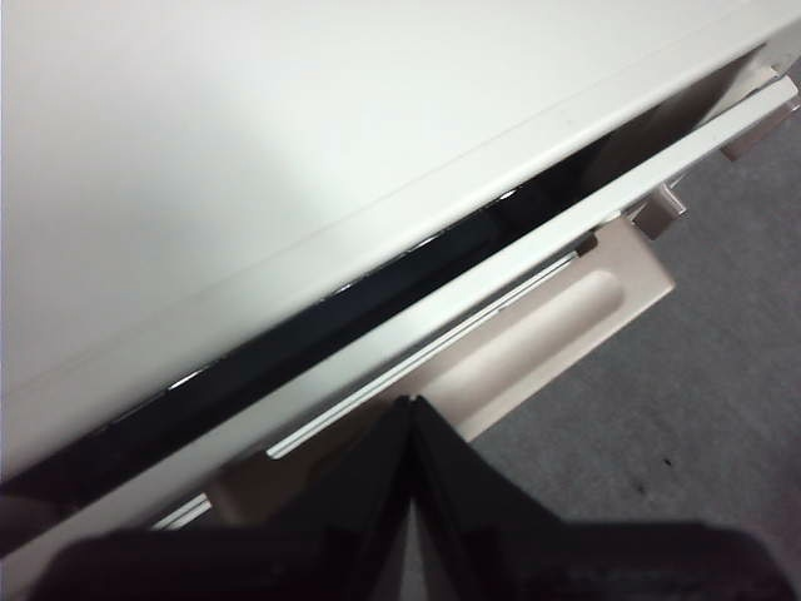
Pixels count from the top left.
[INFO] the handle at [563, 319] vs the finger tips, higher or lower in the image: higher
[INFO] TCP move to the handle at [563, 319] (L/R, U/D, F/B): 36 millimeters right, then 18 millimeters up, then 23 millimeters forward
